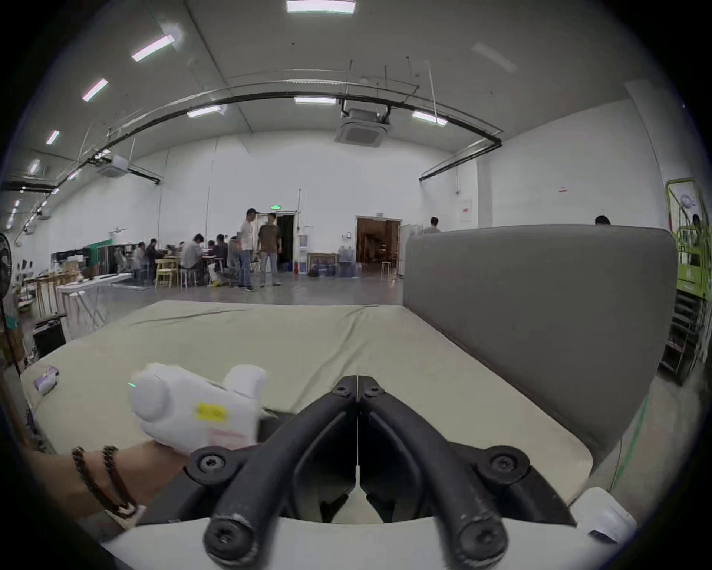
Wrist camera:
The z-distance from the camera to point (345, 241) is 713.0 centimeters.
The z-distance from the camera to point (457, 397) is 49.8 centimeters.
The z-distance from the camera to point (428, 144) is 683.3 centimeters.
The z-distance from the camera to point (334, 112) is 517.2 centimeters.
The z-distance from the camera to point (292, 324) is 104.5 centimeters.
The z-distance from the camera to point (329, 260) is 671.5 centimeters.
